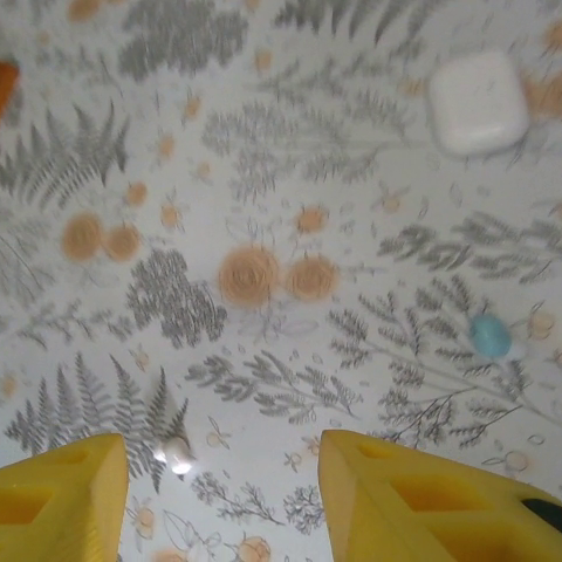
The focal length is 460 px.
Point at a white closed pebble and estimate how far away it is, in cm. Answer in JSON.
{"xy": [478, 102], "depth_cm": 24.5}
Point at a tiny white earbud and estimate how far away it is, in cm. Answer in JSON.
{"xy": [177, 454], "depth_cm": 27.6}
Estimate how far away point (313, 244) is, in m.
0.29
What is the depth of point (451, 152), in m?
0.26
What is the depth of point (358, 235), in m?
0.28
